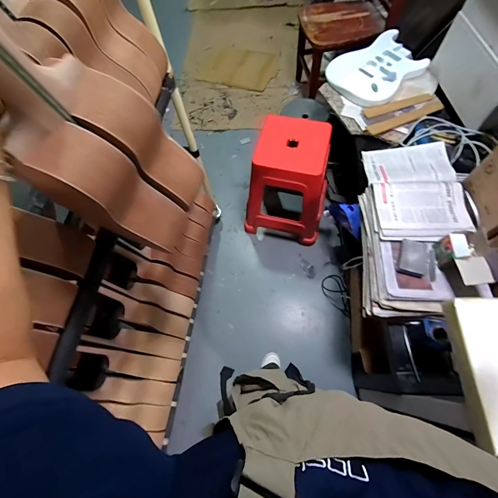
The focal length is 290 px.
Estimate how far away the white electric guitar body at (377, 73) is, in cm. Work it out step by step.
Opposite edges: (330, 86), (398, 31)
True size ~ 37.4 cm
Size in the image = sqrt((398 - 330)**2 + (86 - 31)**2) = 87 px
Depth = focal length * true size / size in the image = 290 * 37.4 / 87 = 124.7 cm
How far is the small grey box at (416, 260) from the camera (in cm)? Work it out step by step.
Opposite edges: (397, 258), (436, 265)
True size ~ 11.3 cm
Size in the image = sqrt((436 - 397)**2 + (265 - 258)**2) = 40 px
Depth = focal length * true size / size in the image = 290 * 11.3 / 40 = 81.9 cm
